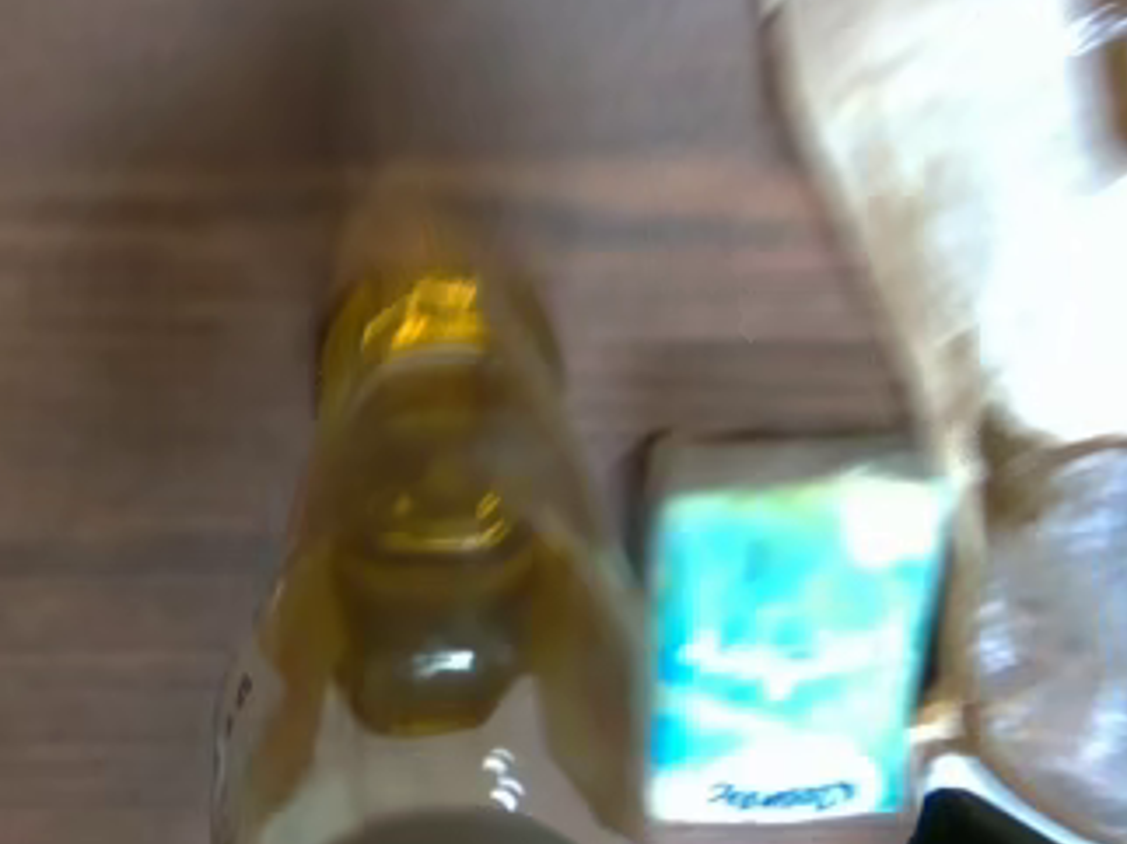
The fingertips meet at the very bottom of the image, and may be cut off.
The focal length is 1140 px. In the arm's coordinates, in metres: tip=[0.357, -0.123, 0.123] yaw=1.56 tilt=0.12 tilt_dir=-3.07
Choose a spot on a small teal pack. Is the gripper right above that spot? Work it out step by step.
Small teal pack: at (796, 523)
Going straight down, the gripper lands at: (427, 387)
Error right in the image ≈ 0.065 m
Error up in the image ≈ -0.015 m
Image right, in the arm's axes = (cos(yaw), sin(yaw)) = (cos(1.56), sin(1.56)) = (0.011, 1.000)
Image up, in the arm's axes = (-sin(yaw), cos(yaw)) = (-1.000, 0.011)
Move = error right × image right + error up × image up = 0.065 × (0.011, 1.000) + (-0.015) × (-1.000, 0.011) = (0.016, 0.065) m
New position = tip + move = (0.357, -0.123) + (0.016, 0.065) = (0.373, -0.058) m
Length of the move = √(0.016² + 0.065²) = 0.067 m
Lined up (within 0.02 m)? 0.067 ≥ 0.02, so no
